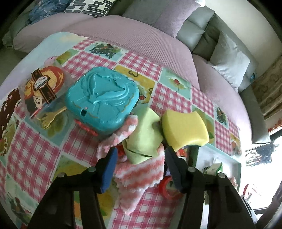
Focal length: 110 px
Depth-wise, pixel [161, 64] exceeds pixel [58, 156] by 212 mm.
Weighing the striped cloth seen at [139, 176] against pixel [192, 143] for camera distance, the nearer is the striped cloth seen at [139, 176].
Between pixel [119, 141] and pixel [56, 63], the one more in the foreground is pixel [119, 141].
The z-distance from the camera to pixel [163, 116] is 191 mm.
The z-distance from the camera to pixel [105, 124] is 103 mm.
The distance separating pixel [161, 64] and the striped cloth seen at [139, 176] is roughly 359 mm.
